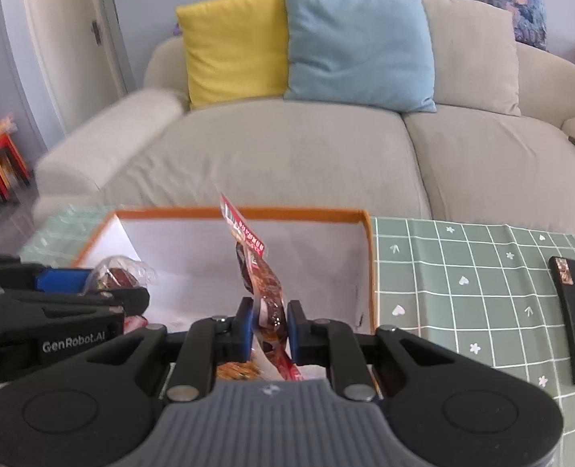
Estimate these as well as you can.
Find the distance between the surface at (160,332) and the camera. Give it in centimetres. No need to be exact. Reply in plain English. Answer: The distance from the camera to the surface at (160,332) is 8 cm.
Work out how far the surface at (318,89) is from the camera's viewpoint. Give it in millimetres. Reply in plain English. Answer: The surface at (318,89) lies at roughly 787 mm from the camera.
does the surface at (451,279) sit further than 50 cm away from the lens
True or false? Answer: false
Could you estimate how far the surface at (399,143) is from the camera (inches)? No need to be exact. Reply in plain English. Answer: The surface at (399,143) appears at a camera distance of 24 in.
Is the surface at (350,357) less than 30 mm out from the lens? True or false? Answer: false
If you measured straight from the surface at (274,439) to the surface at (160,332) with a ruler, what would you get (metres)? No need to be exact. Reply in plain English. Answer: The surface at (274,439) and the surface at (160,332) are 0.05 m apart.
